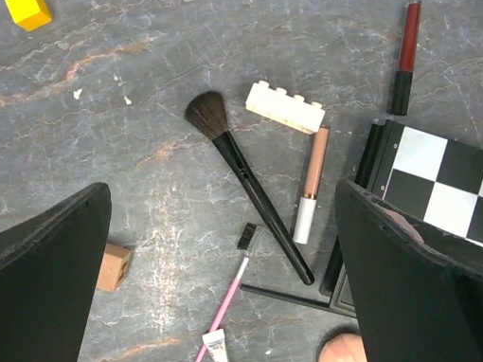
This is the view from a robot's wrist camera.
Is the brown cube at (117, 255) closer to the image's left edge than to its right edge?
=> yes
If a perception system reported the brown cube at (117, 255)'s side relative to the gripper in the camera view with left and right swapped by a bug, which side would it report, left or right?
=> right
